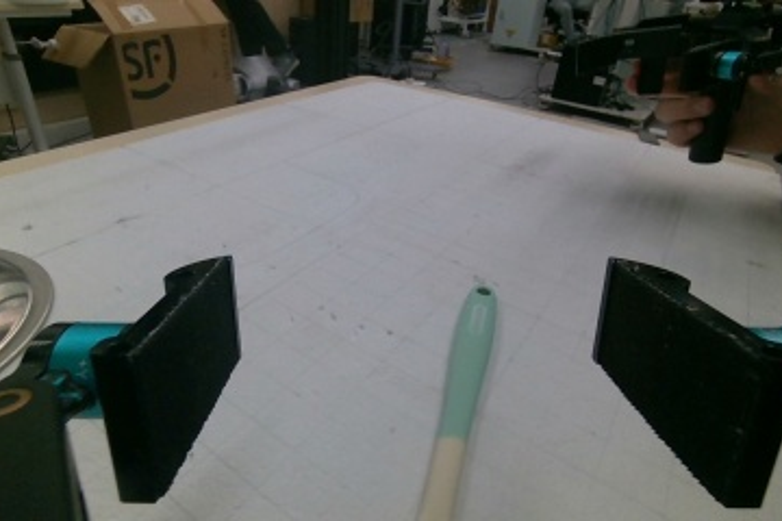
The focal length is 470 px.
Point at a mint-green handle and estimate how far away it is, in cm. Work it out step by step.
Pixel: (472, 341)
Endpoints: (449, 359), (486, 365)
Span in pixels = √((486 − 449)² + (365 − 359)²) = 37 px
True span ≈ 1.7 cm
Distance = focal length × true span ÷ span in pixels = 470 × 1.7 ÷ 37 = 21.6 cm
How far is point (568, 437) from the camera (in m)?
0.192
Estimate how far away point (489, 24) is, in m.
5.263
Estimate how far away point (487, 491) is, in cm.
16.9
